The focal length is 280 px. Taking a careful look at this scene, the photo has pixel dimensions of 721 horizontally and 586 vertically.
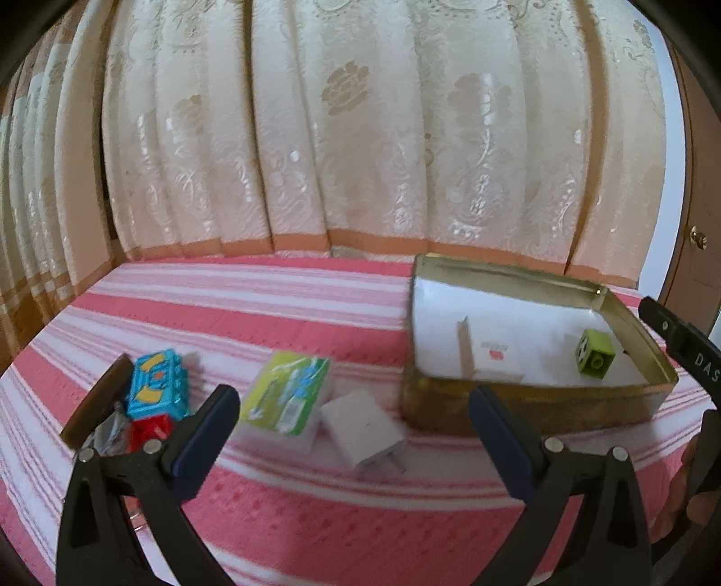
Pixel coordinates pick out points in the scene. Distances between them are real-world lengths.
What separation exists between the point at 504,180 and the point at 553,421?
32.7 centimetres

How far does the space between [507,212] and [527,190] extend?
0.187ft

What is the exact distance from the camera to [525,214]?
14.13 inches

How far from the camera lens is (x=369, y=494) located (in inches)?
5.28

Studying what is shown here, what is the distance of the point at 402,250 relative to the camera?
0.409 meters

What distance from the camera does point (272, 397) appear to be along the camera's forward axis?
16.5 centimetres

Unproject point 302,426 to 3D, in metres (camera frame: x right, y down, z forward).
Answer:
(-0.029, 0.068, 0.148)

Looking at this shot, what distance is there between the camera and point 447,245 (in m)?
0.405

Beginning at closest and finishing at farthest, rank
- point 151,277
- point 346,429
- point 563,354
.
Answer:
point 346,429 < point 563,354 < point 151,277

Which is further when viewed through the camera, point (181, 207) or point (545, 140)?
point (181, 207)

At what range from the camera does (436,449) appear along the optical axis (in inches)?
6.26

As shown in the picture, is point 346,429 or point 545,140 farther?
point 545,140

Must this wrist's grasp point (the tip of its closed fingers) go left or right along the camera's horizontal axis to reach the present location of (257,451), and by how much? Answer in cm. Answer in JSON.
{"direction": "left", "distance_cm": 6.2}

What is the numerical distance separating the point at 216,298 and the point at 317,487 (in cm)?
26.8

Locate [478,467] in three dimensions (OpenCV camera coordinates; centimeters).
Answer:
(8.1, 10.2, 14.3)

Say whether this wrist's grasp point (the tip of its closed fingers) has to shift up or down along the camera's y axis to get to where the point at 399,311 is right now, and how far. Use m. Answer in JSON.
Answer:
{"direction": "up", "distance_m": 0.032}

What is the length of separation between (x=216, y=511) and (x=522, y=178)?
0.493 m

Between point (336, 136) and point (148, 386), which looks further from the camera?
point (336, 136)

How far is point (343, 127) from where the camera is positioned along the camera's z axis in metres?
0.331

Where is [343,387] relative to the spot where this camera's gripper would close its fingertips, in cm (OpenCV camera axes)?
(-0.7, 2.7, 7.7)

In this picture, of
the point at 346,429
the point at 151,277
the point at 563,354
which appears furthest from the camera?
the point at 151,277

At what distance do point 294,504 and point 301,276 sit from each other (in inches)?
11.46

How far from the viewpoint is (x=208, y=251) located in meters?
0.440

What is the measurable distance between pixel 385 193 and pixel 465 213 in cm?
12.4

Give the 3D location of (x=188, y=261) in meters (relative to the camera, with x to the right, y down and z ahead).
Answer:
(-0.297, -0.086, 0.432)

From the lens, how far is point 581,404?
5.32 inches

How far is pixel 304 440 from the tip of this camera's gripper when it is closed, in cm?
5.2
